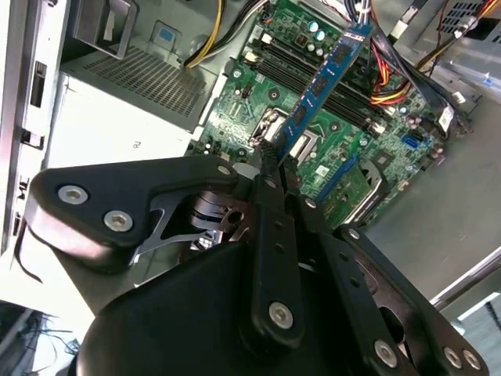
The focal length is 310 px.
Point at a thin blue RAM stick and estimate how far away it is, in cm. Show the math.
Pixel: (348, 46)
Edges: (278, 152), (362, 25)
Size in the image = sqrt((362 - 278)^2 + (152 - 25)^2) = 152 px
Physical size ≈ 7.1 cm
Depth = focal length * physical size / size in the image = 310 * 7.1 / 152 = 14.5 cm
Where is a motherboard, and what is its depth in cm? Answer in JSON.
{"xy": [361, 152], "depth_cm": 35.0}
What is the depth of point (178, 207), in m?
0.110
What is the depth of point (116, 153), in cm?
20.1
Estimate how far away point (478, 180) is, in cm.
28.9
